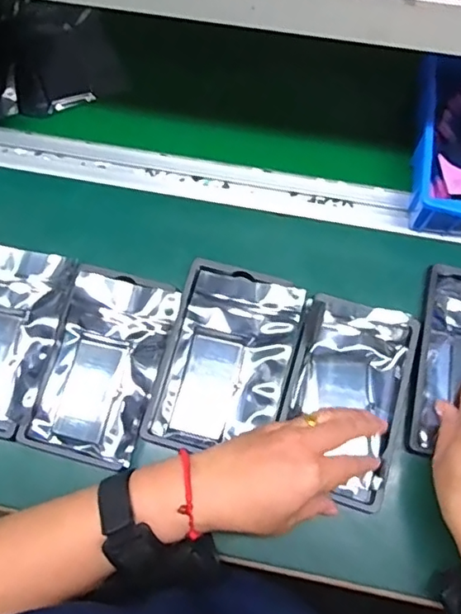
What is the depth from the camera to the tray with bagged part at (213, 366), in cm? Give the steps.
Edge pixels: (245, 269), (191, 449)
Actual size across the view ≈ 15.6 cm
Size in the image = √((245 − 191)² + (449 − 269)²) = 188 px
Focal length ≈ 560 px
Depth = focal length × actual size ÷ size in the image = 560 × 15.6 ÷ 188 = 46.5 cm
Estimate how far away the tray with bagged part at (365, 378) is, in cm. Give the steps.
Edge pixels: (387, 308), (338, 503)
Actual size across the view ≈ 16.3 cm
Size in the image = √((387 − 338)² + (503 − 308)²) = 201 px
Depth = focal length × actual size ÷ size in the image = 560 × 16.3 ÷ 201 = 45.4 cm
